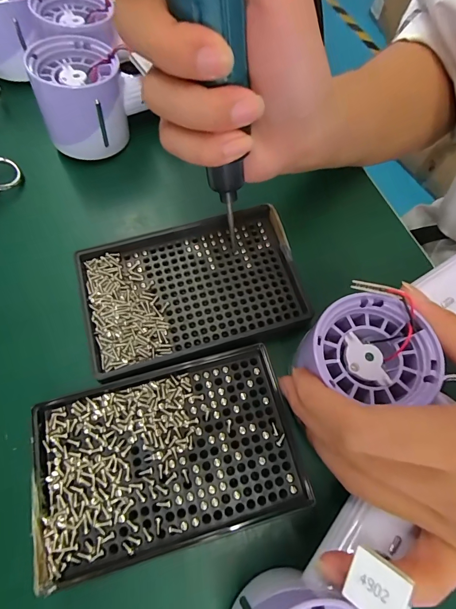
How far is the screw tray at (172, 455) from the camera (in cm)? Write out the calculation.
Edges: (31, 507), (290, 426)
Actual size: about 14.8 cm
Size in pixels = sqrt((290 - 31)^2 + (507 - 426)^2) = 271 px
Focal length: about 340 px
Distance = focal length * actual size / size in pixels = 340 * 14.8 / 271 = 18.6 cm
